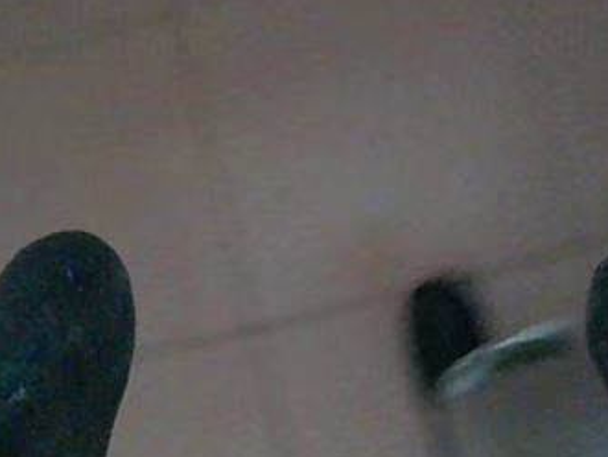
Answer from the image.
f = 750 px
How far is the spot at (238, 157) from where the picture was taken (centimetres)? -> 67.2 cm
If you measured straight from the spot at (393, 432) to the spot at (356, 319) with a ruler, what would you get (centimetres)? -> 10.5 cm
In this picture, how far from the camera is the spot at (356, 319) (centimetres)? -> 66.4 cm
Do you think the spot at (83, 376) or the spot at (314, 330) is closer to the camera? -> the spot at (83, 376)
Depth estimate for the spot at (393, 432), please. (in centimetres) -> 65.4 cm
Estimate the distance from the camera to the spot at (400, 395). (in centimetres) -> 65.4 cm
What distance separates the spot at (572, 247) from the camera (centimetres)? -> 64.1 cm
